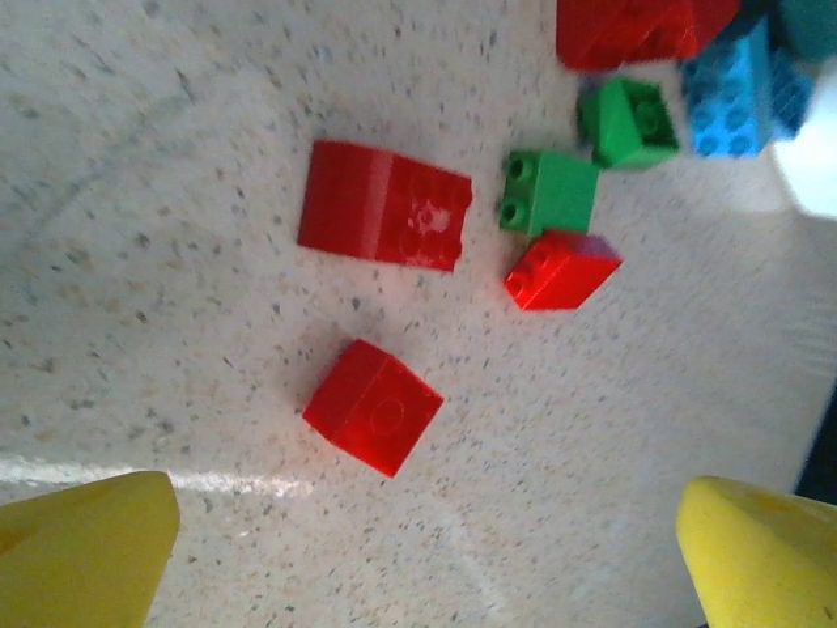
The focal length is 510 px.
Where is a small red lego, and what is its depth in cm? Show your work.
Position in the image: (374, 406)
Endpoints: (326, 375), (419, 438)
Apparent size = √((419 − 326)² + (438 − 375)²) = 112 px
Actual size ≈ 3.7 cm
Distance = focal length × actual size ÷ apparent size = 510 × 3.7 ÷ 112 = 16.8 cm
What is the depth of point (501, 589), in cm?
26.9
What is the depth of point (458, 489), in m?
0.23
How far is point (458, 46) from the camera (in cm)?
17.0
